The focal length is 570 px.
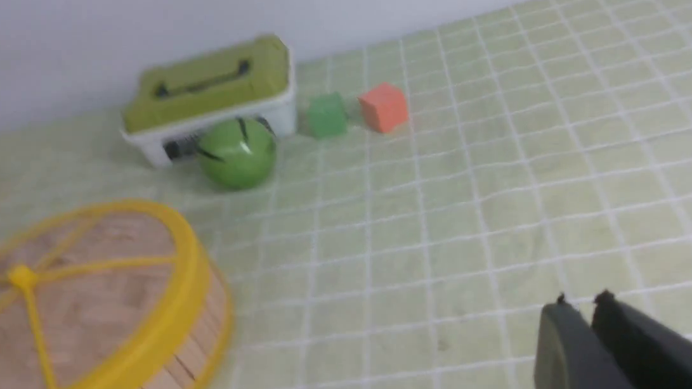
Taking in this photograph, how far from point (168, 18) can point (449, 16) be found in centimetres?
36.7

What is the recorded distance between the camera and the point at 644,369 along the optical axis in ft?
0.28

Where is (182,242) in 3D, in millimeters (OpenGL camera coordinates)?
(-121, -36, -431)

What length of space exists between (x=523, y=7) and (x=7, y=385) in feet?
2.23

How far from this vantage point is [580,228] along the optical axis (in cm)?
44.4

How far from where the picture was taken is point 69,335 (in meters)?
0.39

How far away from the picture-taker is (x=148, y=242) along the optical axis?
0.44 meters

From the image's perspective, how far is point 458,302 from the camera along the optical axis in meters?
0.42

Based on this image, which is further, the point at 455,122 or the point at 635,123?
the point at 455,122

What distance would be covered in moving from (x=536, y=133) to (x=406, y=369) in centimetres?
27.1

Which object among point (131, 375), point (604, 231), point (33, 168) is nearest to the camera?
point (131, 375)

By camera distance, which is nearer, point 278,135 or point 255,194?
point 255,194

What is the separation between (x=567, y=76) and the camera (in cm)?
59.8

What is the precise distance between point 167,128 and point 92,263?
0.721 ft

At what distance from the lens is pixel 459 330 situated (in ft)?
1.33

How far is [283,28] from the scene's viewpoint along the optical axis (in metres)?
0.77

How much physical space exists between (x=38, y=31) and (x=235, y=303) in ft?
1.73

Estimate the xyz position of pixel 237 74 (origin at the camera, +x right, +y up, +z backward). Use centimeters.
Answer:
(-11.6, 12.8, -62.1)

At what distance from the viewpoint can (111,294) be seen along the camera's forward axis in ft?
1.33

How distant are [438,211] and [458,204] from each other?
1.9 centimetres

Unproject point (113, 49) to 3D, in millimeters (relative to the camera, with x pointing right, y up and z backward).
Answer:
(-313, 195, -792)

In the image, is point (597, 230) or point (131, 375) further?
point (597, 230)

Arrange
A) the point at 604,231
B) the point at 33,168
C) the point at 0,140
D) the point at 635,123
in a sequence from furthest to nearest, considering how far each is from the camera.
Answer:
1. the point at 0,140
2. the point at 33,168
3. the point at 635,123
4. the point at 604,231
